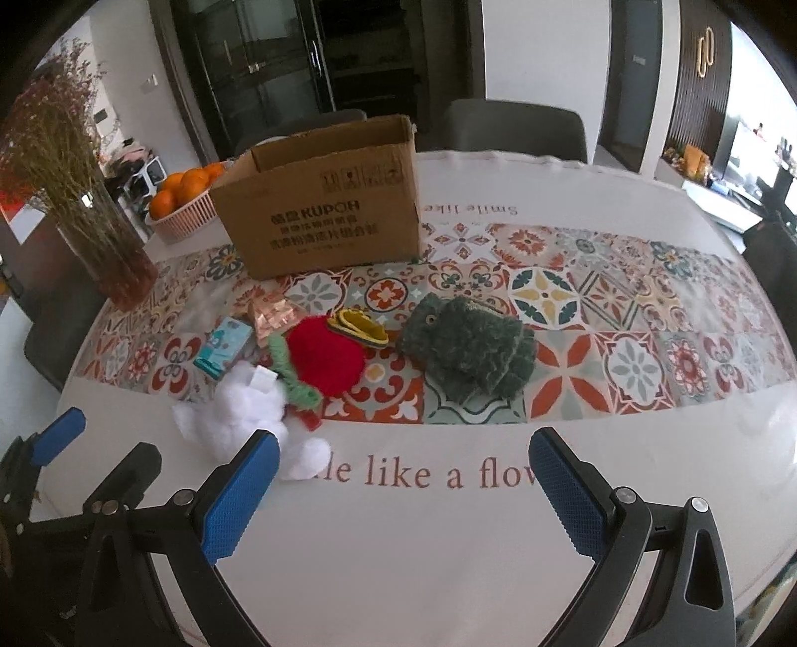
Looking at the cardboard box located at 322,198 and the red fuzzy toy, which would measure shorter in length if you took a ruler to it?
the red fuzzy toy
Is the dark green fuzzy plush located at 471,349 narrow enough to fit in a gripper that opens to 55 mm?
no
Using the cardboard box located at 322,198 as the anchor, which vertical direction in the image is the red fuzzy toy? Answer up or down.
down
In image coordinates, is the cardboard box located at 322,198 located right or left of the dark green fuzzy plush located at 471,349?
left
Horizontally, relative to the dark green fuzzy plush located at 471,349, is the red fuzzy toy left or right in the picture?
left
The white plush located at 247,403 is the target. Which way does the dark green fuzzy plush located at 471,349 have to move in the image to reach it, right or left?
left
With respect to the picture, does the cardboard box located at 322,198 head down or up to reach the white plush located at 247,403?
down
